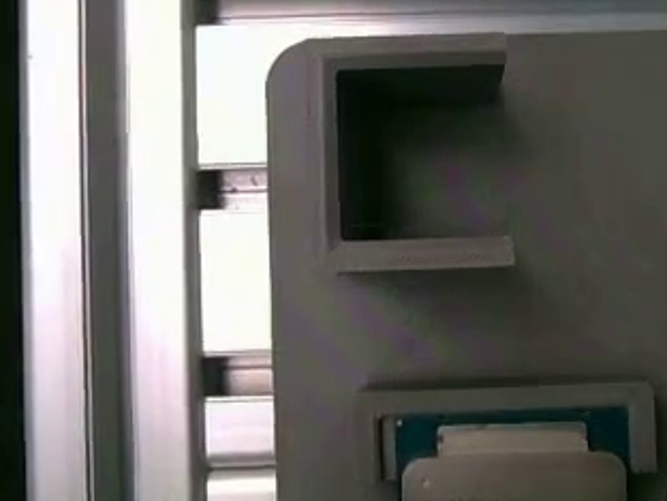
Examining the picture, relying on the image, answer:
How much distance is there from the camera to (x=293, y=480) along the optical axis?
17.9 cm

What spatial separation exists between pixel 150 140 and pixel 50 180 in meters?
0.02

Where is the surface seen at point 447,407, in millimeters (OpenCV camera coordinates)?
(22, 30, 163)

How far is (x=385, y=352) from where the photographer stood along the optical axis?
17.7 centimetres

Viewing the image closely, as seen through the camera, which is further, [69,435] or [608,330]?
[69,435]

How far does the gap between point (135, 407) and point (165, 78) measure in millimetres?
71

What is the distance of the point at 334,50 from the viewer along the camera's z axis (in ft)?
0.45

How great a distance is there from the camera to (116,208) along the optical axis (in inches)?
7.53

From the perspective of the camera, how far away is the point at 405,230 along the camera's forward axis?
0.579ft

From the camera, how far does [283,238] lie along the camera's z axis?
0.18 meters

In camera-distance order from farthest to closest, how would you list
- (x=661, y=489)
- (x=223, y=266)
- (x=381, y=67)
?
(x=223, y=266) → (x=661, y=489) → (x=381, y=67)

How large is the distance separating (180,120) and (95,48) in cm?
2.5

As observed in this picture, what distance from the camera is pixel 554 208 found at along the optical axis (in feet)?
0.56

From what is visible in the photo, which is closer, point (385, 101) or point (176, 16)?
point (385, 101)

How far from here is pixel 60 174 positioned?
0.19 meters

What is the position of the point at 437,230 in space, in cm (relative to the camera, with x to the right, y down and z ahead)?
(2.2, -0.4, 17.5)

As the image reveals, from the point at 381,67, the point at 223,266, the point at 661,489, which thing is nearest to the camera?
the point at 381,67

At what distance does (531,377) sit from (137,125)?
0.326 ft

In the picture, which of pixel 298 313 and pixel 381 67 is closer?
pixel 381 67

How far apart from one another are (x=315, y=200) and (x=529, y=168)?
0.184 ft

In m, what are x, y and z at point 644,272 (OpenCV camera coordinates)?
(0.064, 0.005, 0.169)

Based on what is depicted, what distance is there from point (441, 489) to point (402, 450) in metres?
0.01

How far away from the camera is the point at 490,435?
16.1 cm
